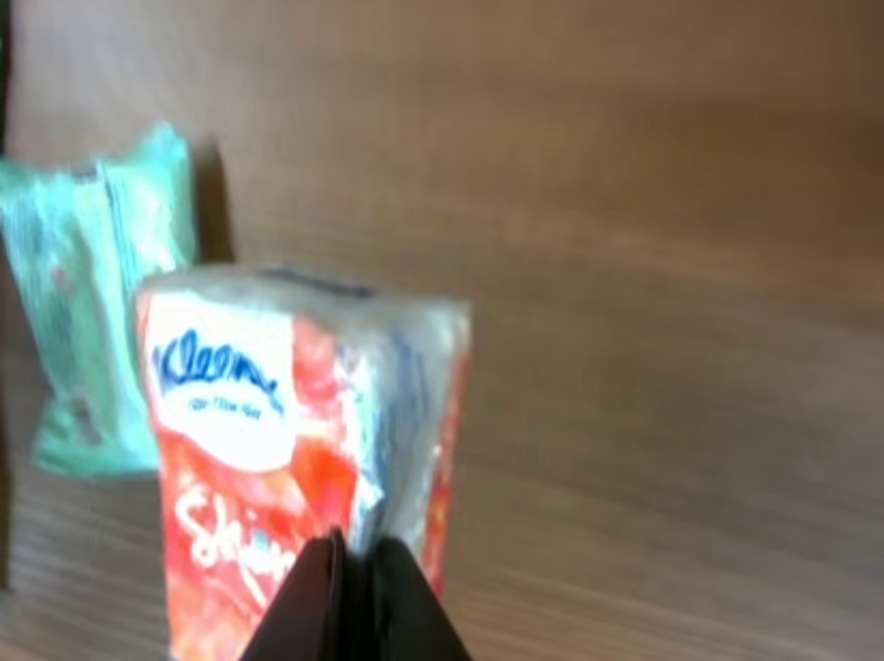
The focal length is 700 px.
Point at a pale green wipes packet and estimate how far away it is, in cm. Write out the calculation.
Location: (95, 221)
Edges: (88, 164), (142, 470)
Span in the image = √((142 - 88)² + (470 - 164)²) = 311 px
Physical span ≈ 11.7 cm
Distance from the camera = focal length · physical span / span in the image = 700 · 11.7 / 311 = 26.3 cm
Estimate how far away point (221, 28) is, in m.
0.26
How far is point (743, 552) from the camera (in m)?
0.23
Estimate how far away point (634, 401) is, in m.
0.24
